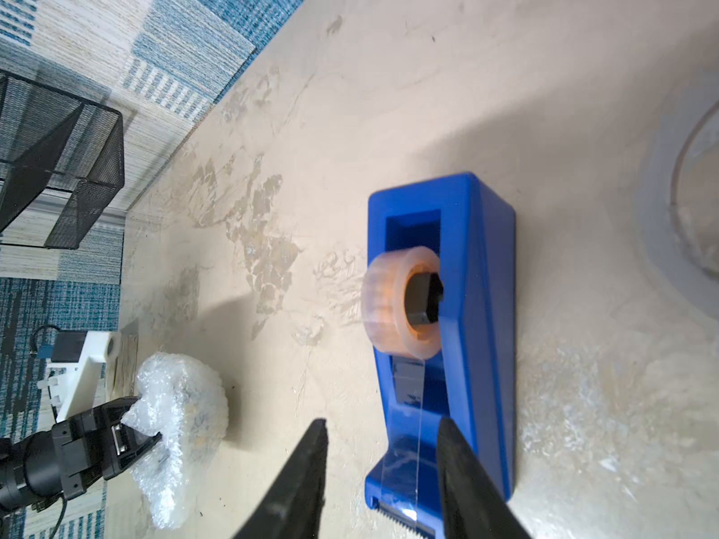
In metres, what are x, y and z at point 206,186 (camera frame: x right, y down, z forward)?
(-0.229, -0.118, 0.478)

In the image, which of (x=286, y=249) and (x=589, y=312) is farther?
(x=286, y=249)

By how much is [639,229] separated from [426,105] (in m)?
0.156

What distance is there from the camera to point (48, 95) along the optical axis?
456mm

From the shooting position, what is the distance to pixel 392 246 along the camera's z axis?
0.508ft

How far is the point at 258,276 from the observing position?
357 mm

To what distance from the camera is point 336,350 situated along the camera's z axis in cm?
26.3

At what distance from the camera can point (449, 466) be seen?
0.077m

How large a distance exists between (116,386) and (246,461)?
411 mm

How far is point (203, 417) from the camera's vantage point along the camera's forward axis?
0.291 m

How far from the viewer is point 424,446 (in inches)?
5.84

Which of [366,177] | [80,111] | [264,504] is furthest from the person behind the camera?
[80,111]

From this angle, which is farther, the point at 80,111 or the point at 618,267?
the point at 80,111

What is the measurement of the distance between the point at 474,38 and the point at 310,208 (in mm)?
187

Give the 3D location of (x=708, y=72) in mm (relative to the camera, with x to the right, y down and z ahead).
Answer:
(157, -82, 123)

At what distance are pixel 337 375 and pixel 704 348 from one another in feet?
0.733

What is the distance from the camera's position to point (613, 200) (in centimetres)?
14.2
